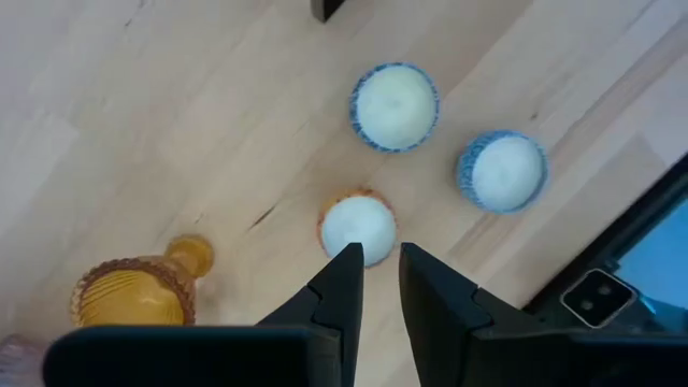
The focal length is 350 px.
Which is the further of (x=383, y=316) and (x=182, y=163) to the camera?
(x=383, y=316)

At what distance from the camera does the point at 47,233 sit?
27.5 cm

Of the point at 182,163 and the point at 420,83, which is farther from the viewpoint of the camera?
the point at 182,163

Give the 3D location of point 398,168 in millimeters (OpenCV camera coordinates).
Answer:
(41, -23, 282)

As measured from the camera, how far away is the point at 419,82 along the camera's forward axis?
0.782ft

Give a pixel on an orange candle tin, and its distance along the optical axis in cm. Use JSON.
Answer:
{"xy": [358, 225], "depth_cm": 25.1}

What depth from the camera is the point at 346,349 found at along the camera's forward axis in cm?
6.2

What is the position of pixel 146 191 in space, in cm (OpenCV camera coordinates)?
(-15.8, -0.4, 27.3)

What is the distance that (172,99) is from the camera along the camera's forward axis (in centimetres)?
26.0

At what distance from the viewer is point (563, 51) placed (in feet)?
0.886

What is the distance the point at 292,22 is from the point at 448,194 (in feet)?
0.591

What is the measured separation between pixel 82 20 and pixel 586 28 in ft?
1.231

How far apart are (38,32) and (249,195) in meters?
0.185

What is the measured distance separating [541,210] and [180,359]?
1.051 ft

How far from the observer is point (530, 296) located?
316 millimetres

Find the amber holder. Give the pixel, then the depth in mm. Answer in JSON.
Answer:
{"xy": [135, 290], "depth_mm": 196}

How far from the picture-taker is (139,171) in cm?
26.9

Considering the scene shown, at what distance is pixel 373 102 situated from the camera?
9.44 inches

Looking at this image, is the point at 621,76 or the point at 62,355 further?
the point at 621,76
